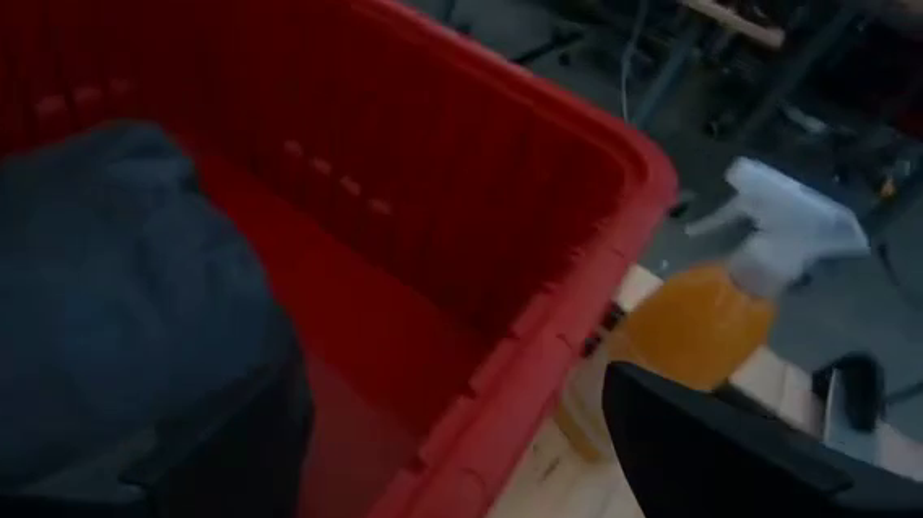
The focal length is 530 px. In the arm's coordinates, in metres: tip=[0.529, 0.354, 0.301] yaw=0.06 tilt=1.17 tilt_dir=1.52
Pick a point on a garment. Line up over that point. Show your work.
Garment: at (62, 293)
Spot straight below the gripper: (400, 491)
Gap right in the image ≈ -0.161 m
Gap up in the image ≈ 0.133 m
Image right, in the arm's axes = (cos(yaw), sin(yaw)) = (cos(0.06), sin(0.06)) = (0.998, 0.060)
Image up, in the arm's axes = (-sin(yaw), cos(yaw)) = (-0.060, 0.998)
Move = gap right · image right + gap up · image up = -0.161 · (0.998, 0.060) + 0.133 · (-0.060, 0.998) = (-0.169, 0.123) m
Target = tip + move = (0.529, 0.354) + (-0.169, 0.123) = (0.360, 0.477) m
Length of the move = √((-0.169)² + 0.123²) = 0.209 m
Lined up already (within 0.02 m)? 0.209 ≥ 0.02, so no
